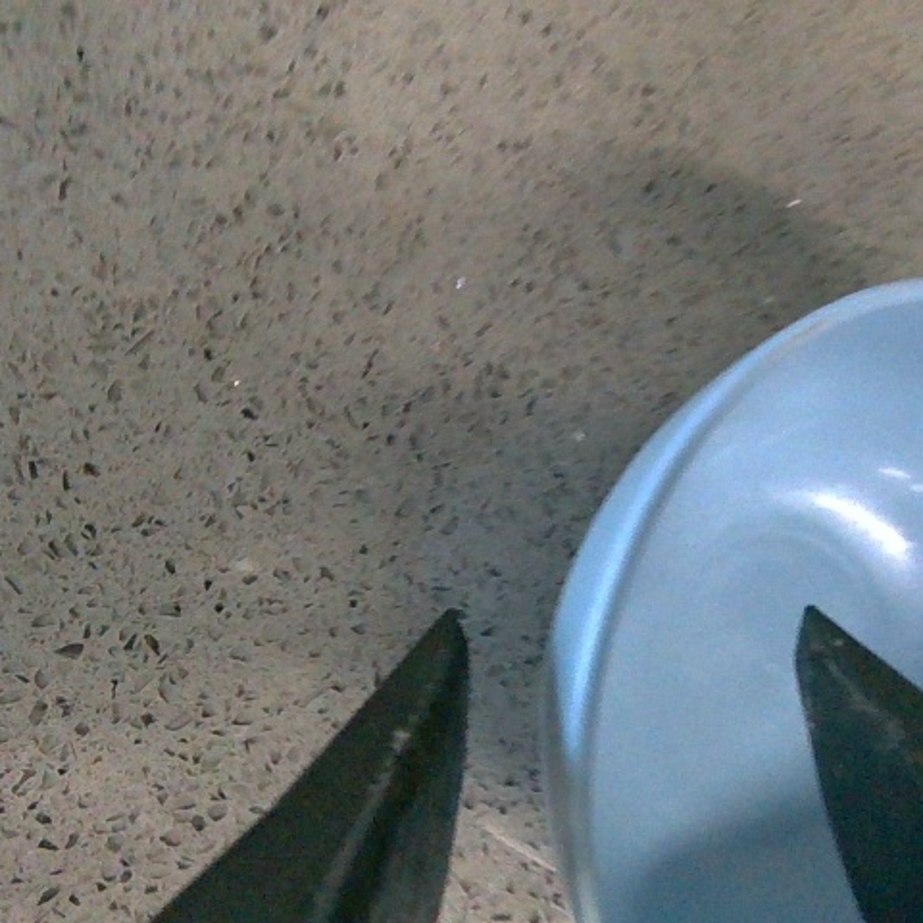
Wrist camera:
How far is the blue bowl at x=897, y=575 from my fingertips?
4 inches
